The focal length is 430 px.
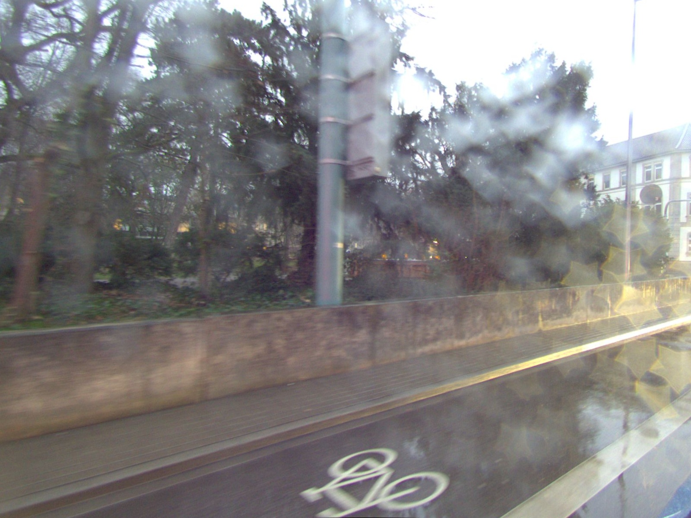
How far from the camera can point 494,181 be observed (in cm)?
1086

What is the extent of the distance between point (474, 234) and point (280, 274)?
5.09 m

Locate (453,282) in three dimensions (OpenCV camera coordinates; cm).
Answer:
(261, 55, 1019)

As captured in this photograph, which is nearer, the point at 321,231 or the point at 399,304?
the point at 399,304

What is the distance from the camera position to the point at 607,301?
9.82 m

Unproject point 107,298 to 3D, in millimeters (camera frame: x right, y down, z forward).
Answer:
(-5406, 864, 10062)

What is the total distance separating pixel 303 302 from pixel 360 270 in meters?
8.82

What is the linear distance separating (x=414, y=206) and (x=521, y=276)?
3.17 meters

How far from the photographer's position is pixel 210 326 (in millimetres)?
8424

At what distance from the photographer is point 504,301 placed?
7185 mm

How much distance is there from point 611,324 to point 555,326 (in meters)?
2.35

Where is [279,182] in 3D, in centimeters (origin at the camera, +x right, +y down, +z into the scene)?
(-176, -197, 1155)

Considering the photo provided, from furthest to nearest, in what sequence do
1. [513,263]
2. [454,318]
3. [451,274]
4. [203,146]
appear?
[513,263] > [451,274] > [203,146] > [454,318]

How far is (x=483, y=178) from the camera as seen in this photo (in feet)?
39.3

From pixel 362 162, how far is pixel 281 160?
2493mm

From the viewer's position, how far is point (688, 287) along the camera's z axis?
1386cm

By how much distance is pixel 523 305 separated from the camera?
7.59 meters

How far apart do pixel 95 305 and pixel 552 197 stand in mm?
10730

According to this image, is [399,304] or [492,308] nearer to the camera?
[492,308]

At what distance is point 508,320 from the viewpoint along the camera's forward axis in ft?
23.8

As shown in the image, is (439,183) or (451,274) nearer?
(451,274)

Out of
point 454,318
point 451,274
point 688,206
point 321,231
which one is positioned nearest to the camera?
point 454,318

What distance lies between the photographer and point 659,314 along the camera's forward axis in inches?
411
